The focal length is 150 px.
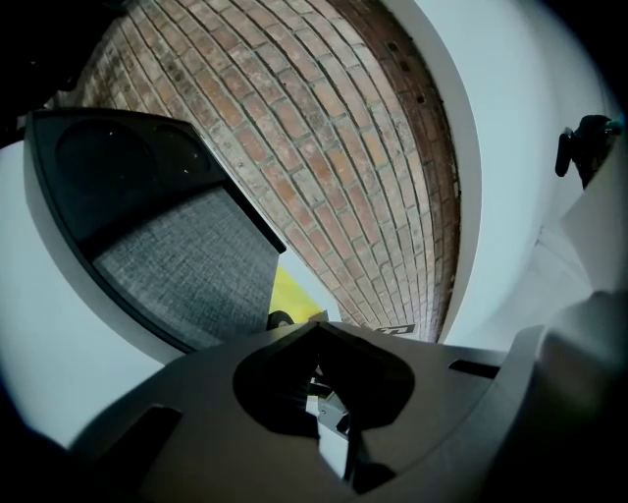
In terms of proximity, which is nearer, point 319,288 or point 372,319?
point 319,288

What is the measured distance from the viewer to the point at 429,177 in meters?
0.40

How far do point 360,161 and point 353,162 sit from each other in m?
0.02

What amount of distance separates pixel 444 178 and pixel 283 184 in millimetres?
561

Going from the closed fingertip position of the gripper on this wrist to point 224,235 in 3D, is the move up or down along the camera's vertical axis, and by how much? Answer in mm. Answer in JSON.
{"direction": "up", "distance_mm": 70}

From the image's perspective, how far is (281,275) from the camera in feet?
0.88

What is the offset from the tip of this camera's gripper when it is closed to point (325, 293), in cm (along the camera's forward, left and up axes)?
(45.7, -3.3, -11.4)

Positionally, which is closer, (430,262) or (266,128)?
(266,128)

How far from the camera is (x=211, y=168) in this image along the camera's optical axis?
144 mm

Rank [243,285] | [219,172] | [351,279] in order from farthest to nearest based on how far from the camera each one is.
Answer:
[351,279], [219,172], [243,285]

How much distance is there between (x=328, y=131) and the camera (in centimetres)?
32.0

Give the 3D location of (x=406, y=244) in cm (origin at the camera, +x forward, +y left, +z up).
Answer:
(54.0, -37.0, 2.7)

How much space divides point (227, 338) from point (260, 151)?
40.9cm

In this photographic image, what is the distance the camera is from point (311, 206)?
0.43 metres

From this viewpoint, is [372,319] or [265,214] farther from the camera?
[372,319]

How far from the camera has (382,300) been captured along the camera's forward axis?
0.71 metres

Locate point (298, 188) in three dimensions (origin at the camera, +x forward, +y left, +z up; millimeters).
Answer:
(393, 45, 175)

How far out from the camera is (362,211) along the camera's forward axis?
450 millimetres

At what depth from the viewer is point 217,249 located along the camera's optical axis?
12.5 cm

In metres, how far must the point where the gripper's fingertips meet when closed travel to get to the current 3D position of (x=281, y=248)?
0.15

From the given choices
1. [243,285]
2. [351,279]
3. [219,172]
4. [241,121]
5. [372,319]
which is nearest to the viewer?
[243,285]

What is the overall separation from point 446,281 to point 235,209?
110.3 cm

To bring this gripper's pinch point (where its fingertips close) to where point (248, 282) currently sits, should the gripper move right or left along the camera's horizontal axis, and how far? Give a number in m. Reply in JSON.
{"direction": "left", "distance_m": 0.076}

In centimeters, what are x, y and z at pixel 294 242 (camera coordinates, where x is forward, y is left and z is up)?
(48.1, 6.6, 2.8)

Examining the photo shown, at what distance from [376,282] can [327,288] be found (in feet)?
0.75

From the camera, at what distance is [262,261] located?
0.608 ft

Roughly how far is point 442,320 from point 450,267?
819 mm
